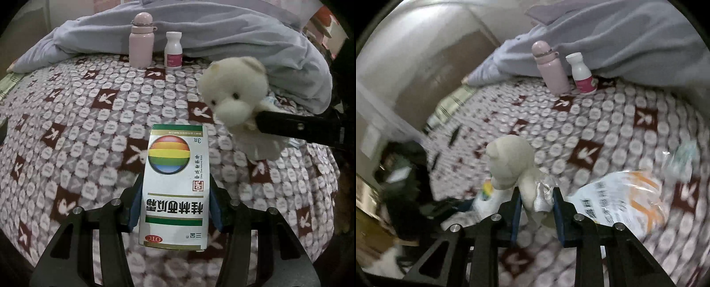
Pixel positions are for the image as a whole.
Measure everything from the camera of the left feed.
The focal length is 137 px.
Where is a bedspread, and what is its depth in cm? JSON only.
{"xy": [88, 132], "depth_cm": 20.3}
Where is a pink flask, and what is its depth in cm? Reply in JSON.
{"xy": [142, 42], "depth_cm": 26.7}
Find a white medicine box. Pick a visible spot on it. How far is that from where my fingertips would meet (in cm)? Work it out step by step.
Where the fingertips would meet: at (174, 179), depth ≈ 13.1 cm
White medicine box: at (175, 188), depth ≈ 9.5 cm
Forward = object depth - fingertip depth = 9.5 - 13.1 = -3.6 cm
Right of the fingertips ≈ 0.0 cm
Down from the fingertips ≈ -0.3 cm
Distance = √(forward² + right² + down²) = √((-3.6)² + 0.0² + (-0.3)²) = 3.6 cm
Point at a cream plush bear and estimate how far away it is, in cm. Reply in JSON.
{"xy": [237, 95], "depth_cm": 8.6}
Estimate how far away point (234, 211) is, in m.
0.069
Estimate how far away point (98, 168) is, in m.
0.173
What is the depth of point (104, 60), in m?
0.353
